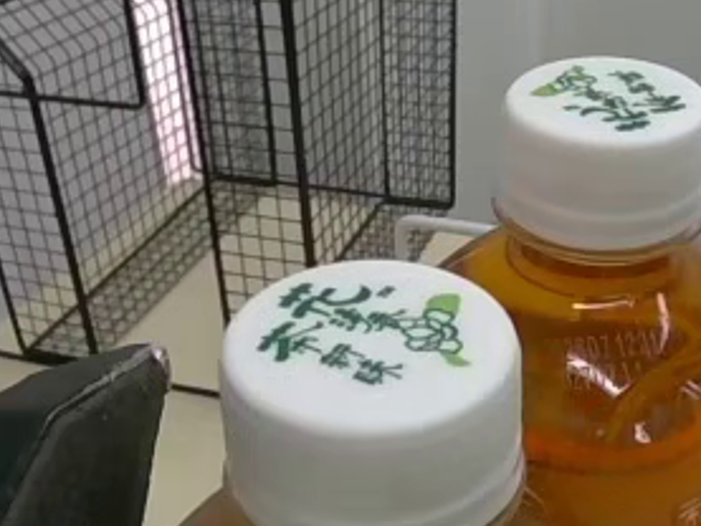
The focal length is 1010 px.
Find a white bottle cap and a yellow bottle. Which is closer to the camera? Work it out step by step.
White bottle cap: at (368, 373), depth ≈ 8.9 cm
Yellow bottle: at (656, 355), depth ≈ 15.0 cm
Compare the depths: 8.9 < 15.0
Closer to the camera: white bottle cap
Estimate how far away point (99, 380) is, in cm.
9.0
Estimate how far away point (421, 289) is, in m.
0.101
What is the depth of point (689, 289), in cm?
15.4
